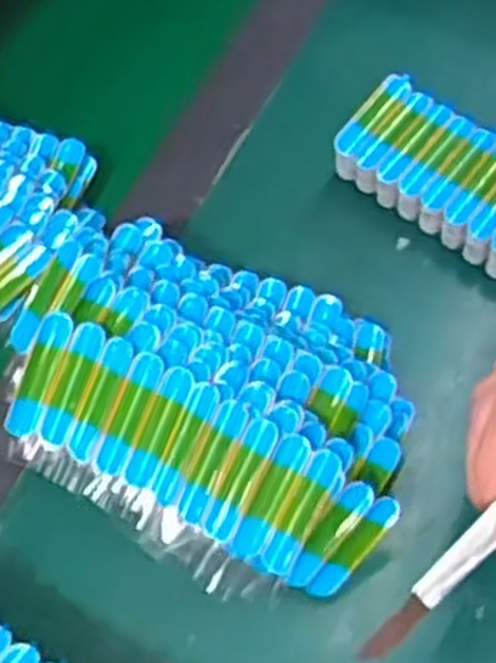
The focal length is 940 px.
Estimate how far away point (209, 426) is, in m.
0.417
